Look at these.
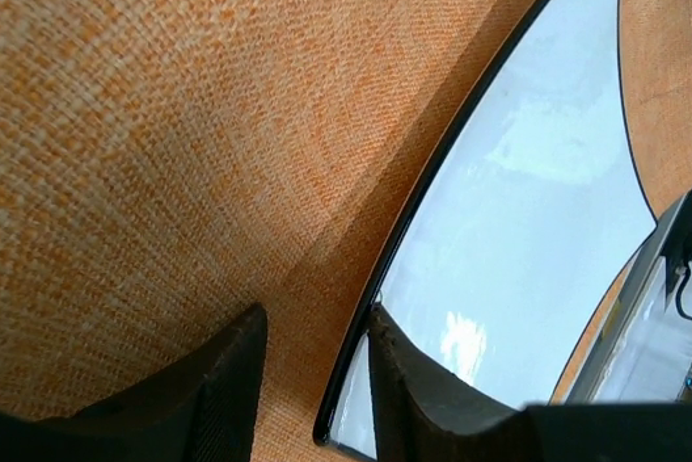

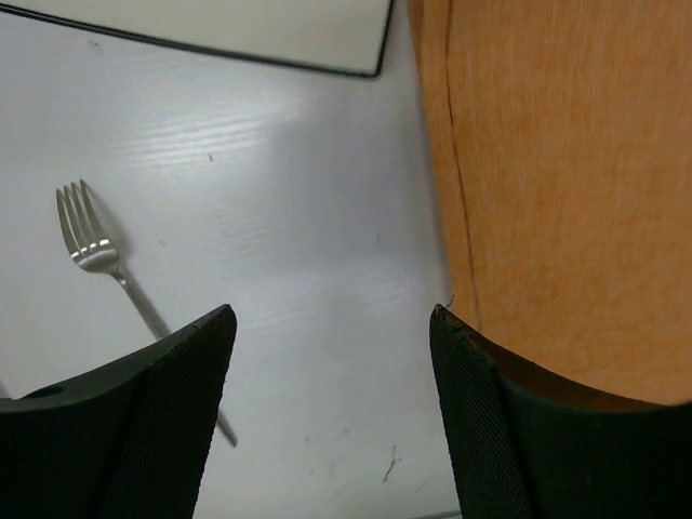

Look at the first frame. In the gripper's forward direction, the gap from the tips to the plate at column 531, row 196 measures 8.0 cm.
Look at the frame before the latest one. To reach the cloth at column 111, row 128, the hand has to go left.
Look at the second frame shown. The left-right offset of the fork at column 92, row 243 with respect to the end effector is 15.3 cm to the left.
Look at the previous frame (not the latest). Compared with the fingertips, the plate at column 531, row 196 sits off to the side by 9.1 cm to the right.
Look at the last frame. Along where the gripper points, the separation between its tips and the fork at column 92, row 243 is 9.3 cm.
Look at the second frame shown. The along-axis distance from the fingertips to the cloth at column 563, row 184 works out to 12.5 cm.
